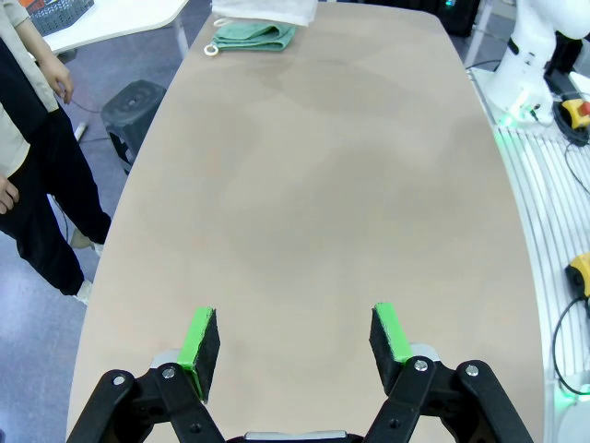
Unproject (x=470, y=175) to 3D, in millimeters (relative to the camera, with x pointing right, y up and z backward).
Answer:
(267, 78, -454)

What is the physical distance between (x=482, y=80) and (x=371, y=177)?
607 millimetres

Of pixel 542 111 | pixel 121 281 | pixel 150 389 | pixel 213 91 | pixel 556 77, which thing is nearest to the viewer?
pixel 150 389

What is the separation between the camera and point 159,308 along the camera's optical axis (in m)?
0.371

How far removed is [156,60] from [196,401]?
8.269 ft

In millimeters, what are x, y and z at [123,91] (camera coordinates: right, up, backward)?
(-735, 584, -1230)

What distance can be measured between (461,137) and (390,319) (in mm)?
476

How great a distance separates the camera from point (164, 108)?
0.543 metres

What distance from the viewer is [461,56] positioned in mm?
1987

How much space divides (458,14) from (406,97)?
2.406 meters

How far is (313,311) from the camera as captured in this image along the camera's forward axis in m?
0.367

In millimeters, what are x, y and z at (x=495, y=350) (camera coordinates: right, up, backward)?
(243, -147, -333)

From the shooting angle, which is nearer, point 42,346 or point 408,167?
point 408,167

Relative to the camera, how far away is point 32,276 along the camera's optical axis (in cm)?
128.9

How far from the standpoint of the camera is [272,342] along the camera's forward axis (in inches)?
13.83

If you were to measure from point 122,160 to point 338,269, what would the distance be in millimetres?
1341

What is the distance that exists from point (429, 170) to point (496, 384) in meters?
0.423

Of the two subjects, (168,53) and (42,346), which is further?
(168,53)

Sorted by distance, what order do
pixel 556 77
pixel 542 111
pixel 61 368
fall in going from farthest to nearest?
pixel 556 77 → pixel 61 368 → pixel 542 111

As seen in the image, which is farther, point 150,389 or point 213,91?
point 213,91

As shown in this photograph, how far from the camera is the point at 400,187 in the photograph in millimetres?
445

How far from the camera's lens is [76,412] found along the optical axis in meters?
0.305

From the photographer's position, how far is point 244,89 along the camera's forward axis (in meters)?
0.552
